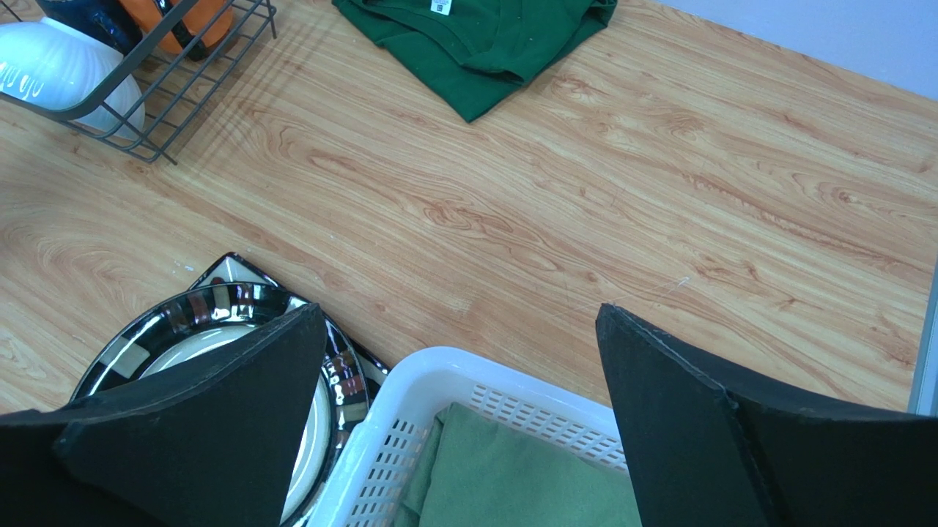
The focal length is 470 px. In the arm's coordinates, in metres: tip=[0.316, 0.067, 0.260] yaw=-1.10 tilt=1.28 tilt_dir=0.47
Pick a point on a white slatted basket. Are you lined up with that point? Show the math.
White slatted basket: at (444, 375)
Spot straight below the gripper: (458, 387)
Gap right in the picture ~ -0.009 m
Gap up in the picture ~ 0.006 m
Picture right, in the arm's axes = (cos(yaw), sin(yaw)) = (cos(-1.10), sin(-1.10)) = (0.454, -0.891)
Picture up, in the arm's axes = (-sin(yaw), cos(yaw)) = (0.891, 0.454)
Move = gap right * picture right + gap up * picture up = -0.009 * (0.454, -0.891) + 0.006 * (0.891, 0.454) = (0.001, 0.011) m
Goal = tip + move = (0.316, 0.067) + (0.001, 0.011) = (0.317, 0.078) m
Length of the move = sqrt(0.001**2 + 0.011**2) = 0.011 m
Lined up (within 0.02 m)? 0.011 < 0.02, so yes
